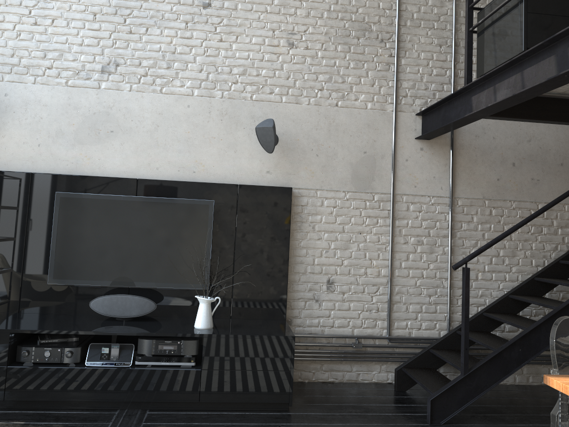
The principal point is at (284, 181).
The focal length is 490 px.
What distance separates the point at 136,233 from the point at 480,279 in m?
3.18

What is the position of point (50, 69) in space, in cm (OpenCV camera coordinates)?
(-207, -99, 436)

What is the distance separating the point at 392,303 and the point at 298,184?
1.39m

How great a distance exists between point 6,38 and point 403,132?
369 cm

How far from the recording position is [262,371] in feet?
12.0

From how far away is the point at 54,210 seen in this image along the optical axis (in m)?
4.10

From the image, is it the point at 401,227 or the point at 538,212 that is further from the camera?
the point at 401,227

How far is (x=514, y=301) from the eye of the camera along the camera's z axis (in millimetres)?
4432

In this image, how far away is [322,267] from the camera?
4.49 m

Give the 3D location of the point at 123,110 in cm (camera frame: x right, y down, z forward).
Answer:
(-144, -63, 439)

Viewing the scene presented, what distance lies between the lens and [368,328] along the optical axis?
4.49 meters

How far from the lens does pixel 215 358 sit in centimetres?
363

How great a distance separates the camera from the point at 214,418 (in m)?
3.47

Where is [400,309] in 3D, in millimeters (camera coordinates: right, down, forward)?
(1073, 1178, 4533)

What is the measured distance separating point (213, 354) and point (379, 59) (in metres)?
3.03

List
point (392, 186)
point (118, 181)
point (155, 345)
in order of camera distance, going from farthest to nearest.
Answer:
point (392, 186), point (118, 181), point (155, 345)

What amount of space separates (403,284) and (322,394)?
123 cm

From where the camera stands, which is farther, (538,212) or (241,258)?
(241,258)

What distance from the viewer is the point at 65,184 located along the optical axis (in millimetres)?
4196

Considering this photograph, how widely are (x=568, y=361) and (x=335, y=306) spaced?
2123mm

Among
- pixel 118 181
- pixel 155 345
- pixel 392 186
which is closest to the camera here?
pixel 155 345

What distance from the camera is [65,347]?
3578 millimetres
